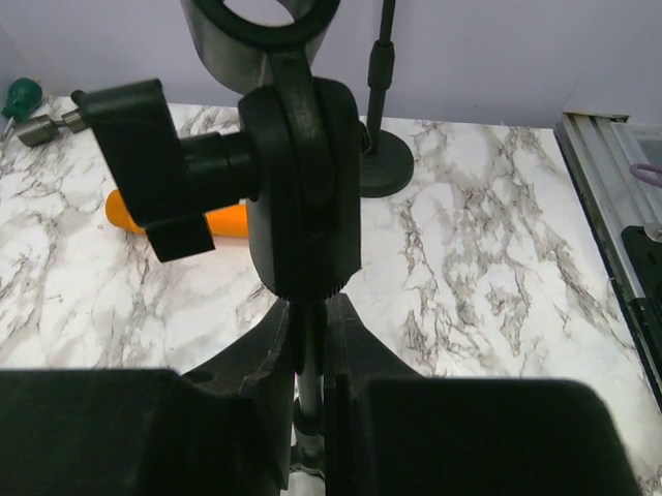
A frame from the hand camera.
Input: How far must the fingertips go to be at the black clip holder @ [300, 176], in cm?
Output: roughly 7.9 centimetres
